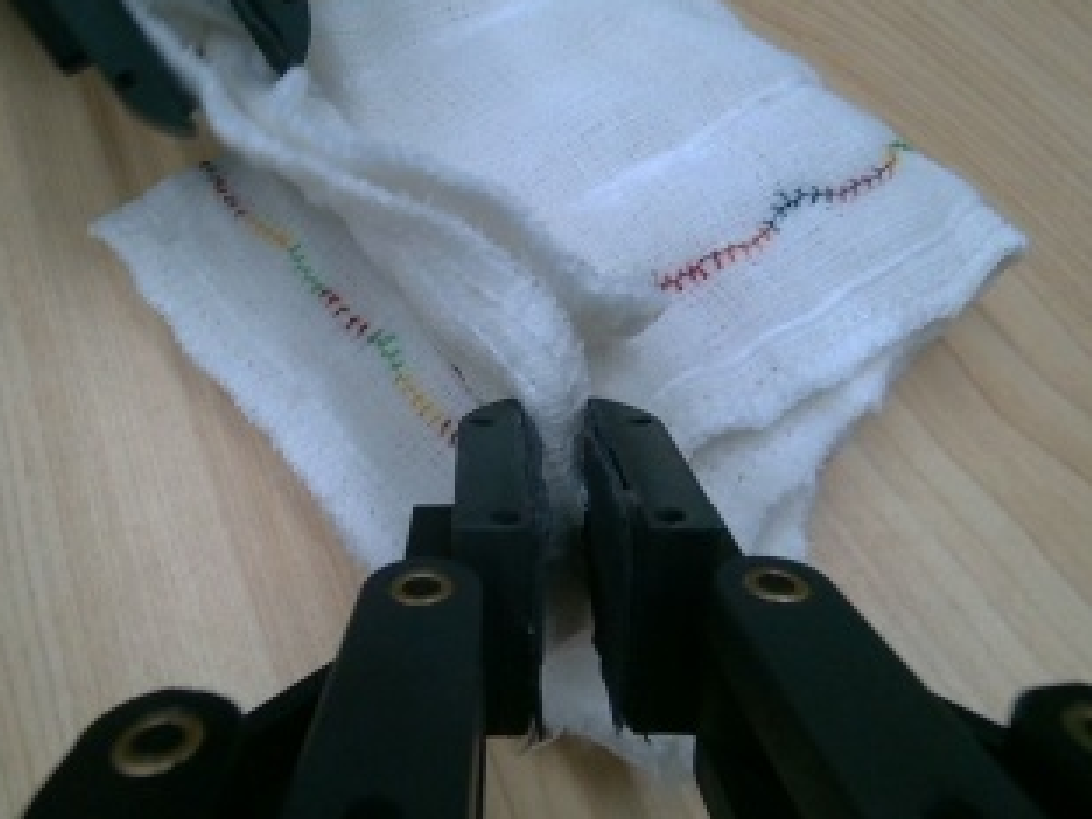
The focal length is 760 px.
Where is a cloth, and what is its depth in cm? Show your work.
Position in the image: (558, 204)
Endpoints: (138, 278), (988, 278)
Apparent span = 988 - 138 = 850 px
Physical span ~ 16.3 cm
Depth = focal length * physical span / apparent span = 760 * 16.3 / 850 = 14.6 cm
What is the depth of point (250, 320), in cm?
15.0
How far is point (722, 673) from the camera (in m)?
0.07
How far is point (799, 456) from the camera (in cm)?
12.0
